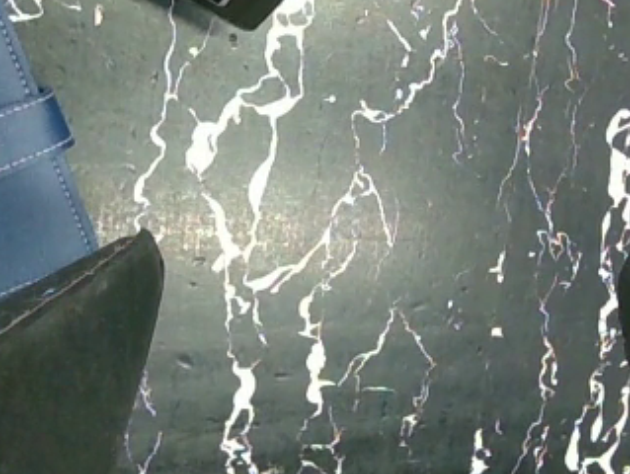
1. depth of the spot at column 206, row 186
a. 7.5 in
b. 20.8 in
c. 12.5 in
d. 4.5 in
c
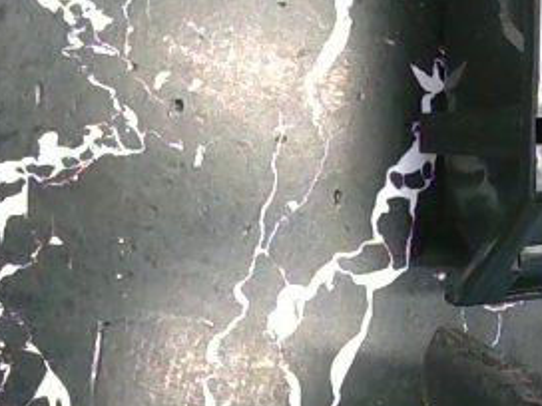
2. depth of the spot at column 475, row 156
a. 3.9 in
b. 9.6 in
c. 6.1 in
b
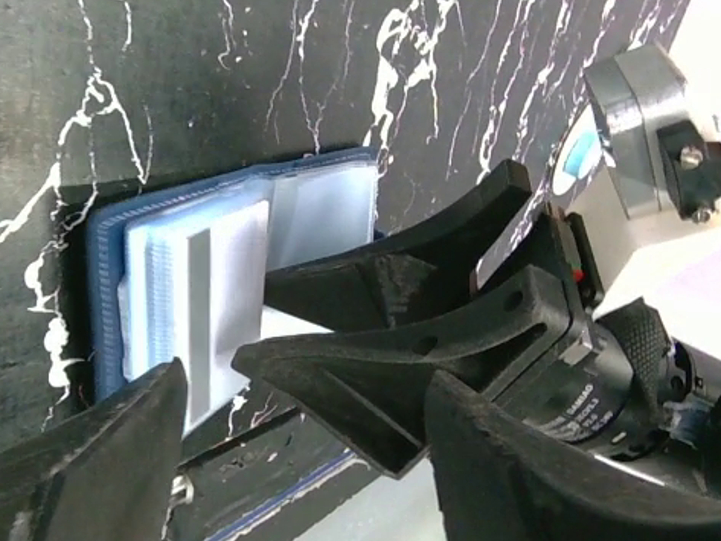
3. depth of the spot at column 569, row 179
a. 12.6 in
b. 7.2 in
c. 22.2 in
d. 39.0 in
c
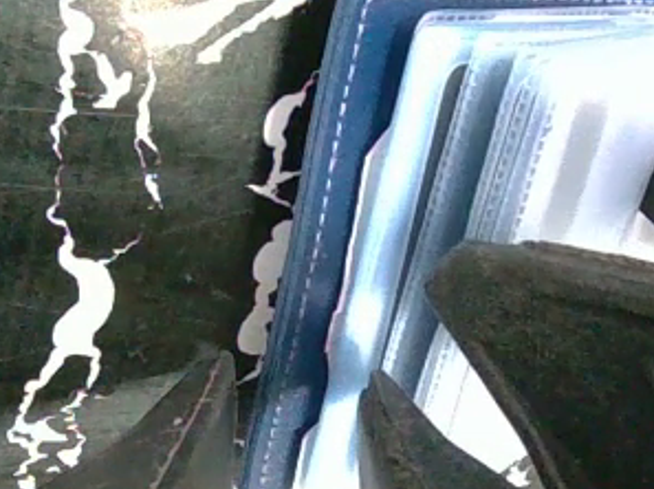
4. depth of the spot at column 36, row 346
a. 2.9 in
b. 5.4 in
b
